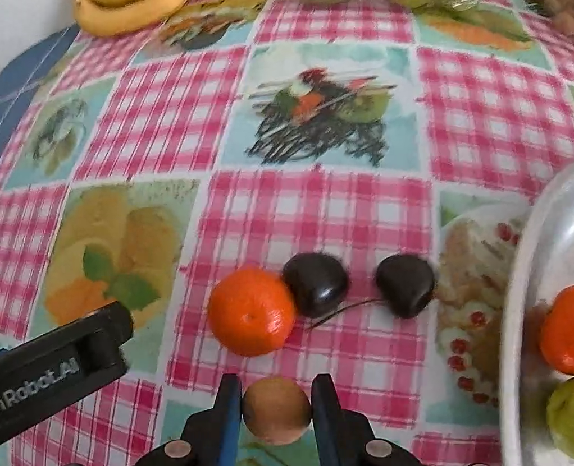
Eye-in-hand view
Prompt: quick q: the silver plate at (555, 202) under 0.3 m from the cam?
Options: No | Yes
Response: Yes

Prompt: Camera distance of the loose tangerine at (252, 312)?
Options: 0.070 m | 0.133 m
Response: 0.133 m

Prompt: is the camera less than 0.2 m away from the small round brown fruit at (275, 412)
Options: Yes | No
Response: Yes

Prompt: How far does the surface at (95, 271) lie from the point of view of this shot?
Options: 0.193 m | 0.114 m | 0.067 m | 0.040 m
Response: 0.193 m

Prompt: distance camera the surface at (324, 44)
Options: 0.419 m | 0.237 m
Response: 0.237 m

